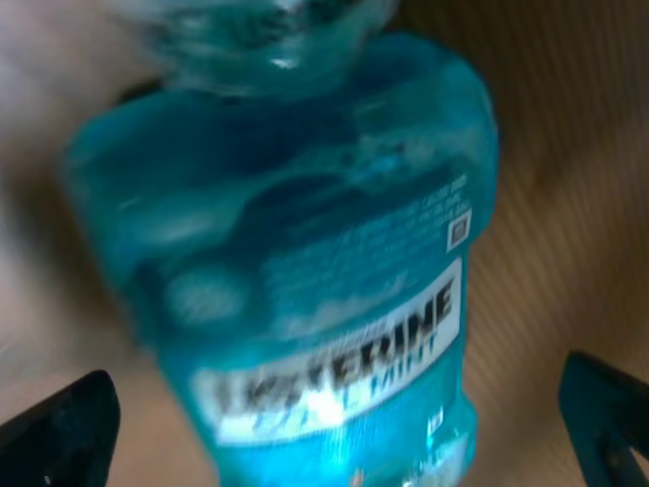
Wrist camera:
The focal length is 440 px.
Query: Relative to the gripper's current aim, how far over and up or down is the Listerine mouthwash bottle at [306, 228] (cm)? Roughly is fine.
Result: left 0 centimetres and up 4 centimetres
